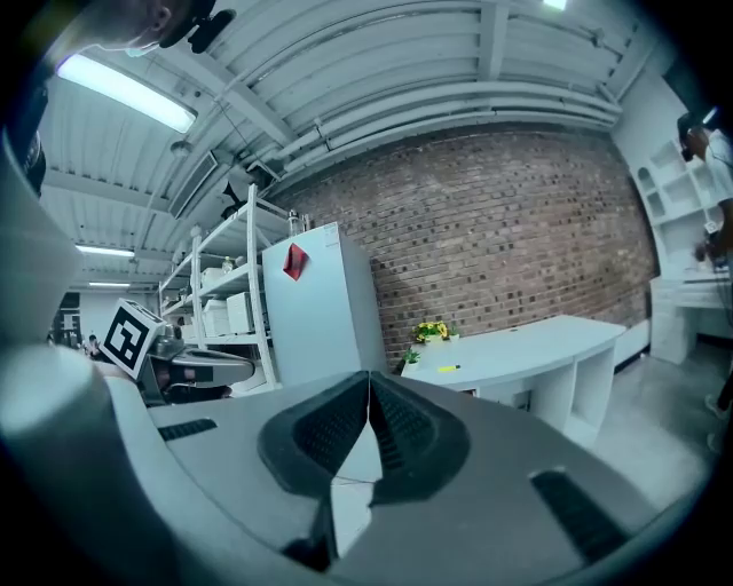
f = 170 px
[INFO] the surface at (326, 239) observed depth (cm): 77.1
[INFO] distance camera to the surface at (384, 139) (cm): 126.6
[INFO] straight-line distance the surface at (315, 171) to the surface at (392, 409) (cm): 202.2
[INFO] distance from the surface at (384, 139) to the surface at (490, 356) (cm): 184.2
[INFO] proximity winner the surface at (392, 409) vs the surface at (417, 192): surface at (392, 409)
